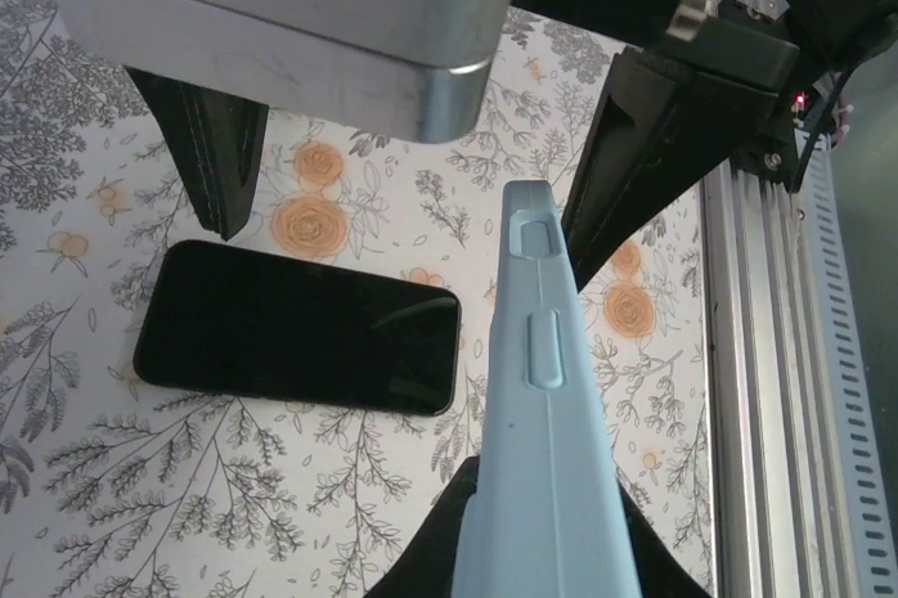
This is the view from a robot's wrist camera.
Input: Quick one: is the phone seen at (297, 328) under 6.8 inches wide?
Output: yes
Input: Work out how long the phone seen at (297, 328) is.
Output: 5.8 inches
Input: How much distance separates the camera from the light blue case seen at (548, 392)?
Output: 2.7 inches
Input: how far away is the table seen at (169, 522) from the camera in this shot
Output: 9.2 inches
